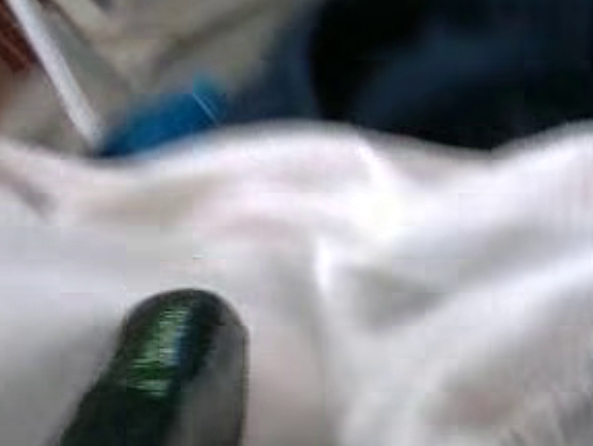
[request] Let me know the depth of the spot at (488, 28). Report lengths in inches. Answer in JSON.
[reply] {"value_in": 8.3}
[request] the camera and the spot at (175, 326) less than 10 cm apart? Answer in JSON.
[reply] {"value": true}
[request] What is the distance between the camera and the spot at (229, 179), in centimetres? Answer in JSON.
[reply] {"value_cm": 16.6}
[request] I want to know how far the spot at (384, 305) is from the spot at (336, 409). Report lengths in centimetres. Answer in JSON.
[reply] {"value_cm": 1.8}
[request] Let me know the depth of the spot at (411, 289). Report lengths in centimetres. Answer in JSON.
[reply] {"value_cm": 11.7}
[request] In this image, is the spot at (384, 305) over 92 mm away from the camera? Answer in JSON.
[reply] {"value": true}
